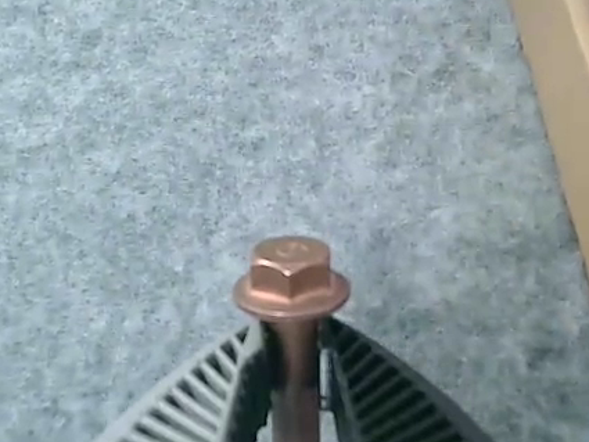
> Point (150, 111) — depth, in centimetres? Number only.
20.6
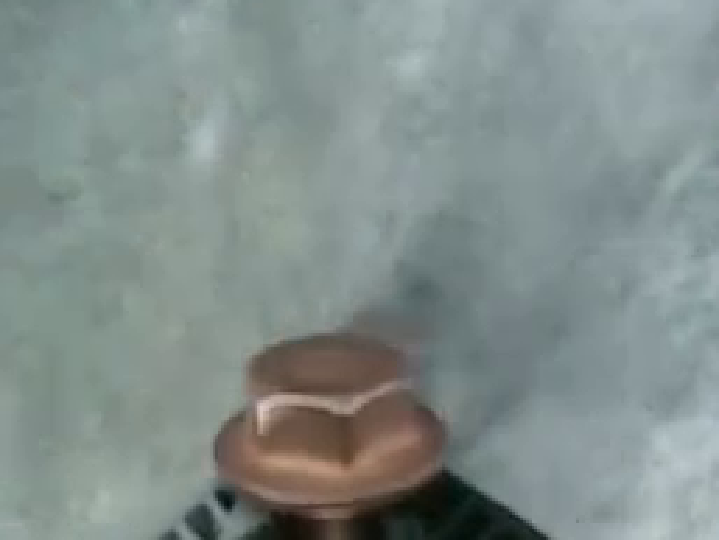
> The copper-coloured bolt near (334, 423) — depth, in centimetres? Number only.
11.1
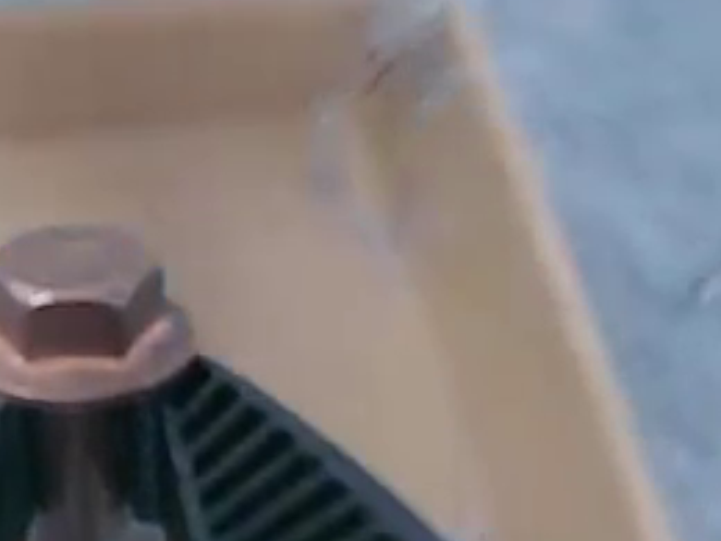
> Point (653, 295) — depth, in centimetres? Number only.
27.9
